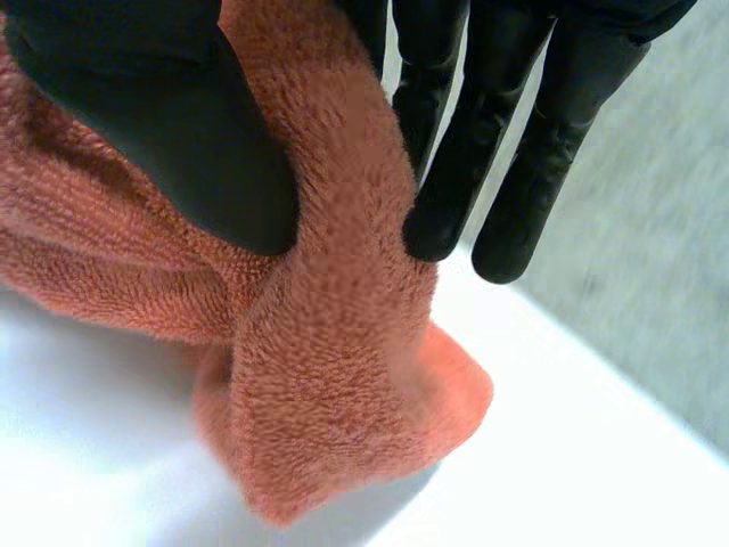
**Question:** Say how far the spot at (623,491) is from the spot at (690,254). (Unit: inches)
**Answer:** 11.8 inches

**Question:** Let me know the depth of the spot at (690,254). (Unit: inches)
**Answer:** 20.7 inches

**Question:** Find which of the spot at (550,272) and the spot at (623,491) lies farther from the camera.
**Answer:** The spot at (550,272)

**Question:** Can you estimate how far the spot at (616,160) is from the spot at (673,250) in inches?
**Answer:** 5.0 inches

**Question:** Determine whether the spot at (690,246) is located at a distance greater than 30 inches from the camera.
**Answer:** No

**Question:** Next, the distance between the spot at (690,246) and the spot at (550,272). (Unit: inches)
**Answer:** 6.4 inches

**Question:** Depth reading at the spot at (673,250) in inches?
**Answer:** 21.0 inches

